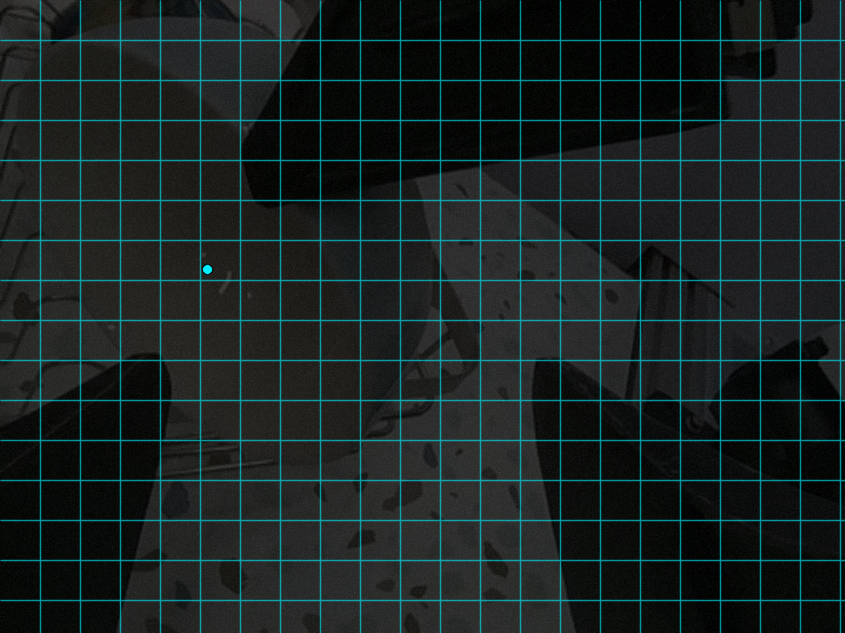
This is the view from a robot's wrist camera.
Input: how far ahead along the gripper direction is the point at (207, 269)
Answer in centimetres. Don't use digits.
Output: Four centimetres
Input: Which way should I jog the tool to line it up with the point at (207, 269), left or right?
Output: Left
